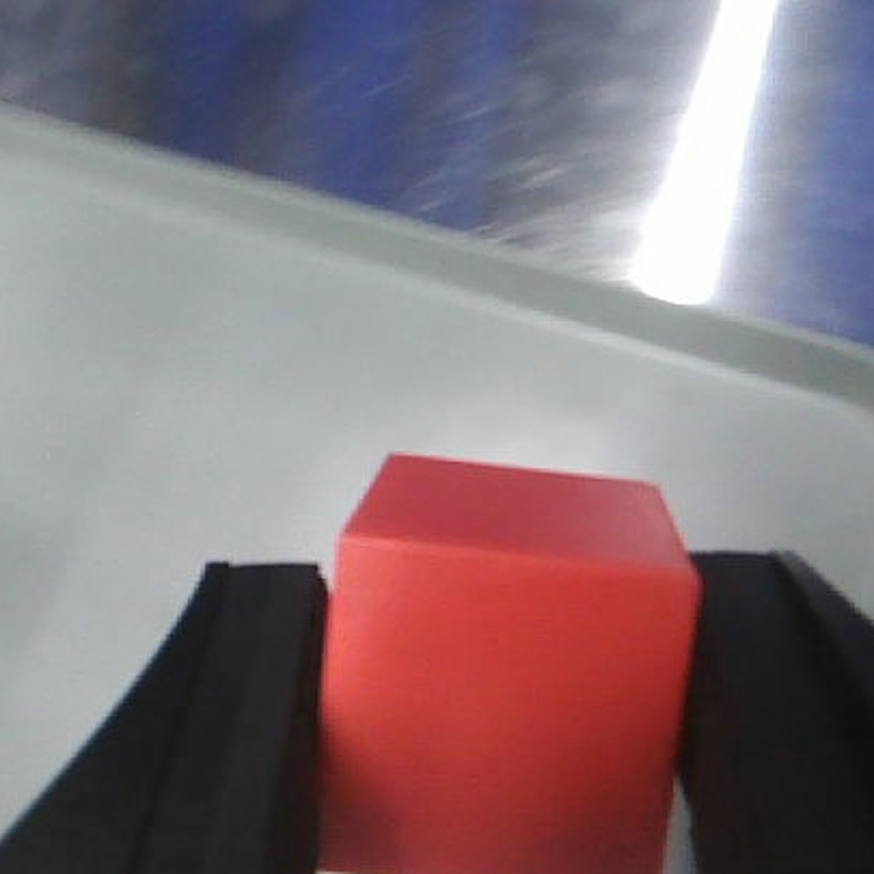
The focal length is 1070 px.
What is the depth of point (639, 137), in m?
0.307
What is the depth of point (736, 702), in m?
0.091
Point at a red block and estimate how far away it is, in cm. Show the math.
Location: (510, 626)
Edges: (326, 658), (682, 699)
Span in the image = √((682 − 326)² + (699 − 658)²) = 358 px
Physical span ≈ 3.3 cm
Distance from the camera = focal length × physical span / span in the image = 1070 × 3.3 / 358 = 9.9 cm
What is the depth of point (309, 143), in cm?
32.6
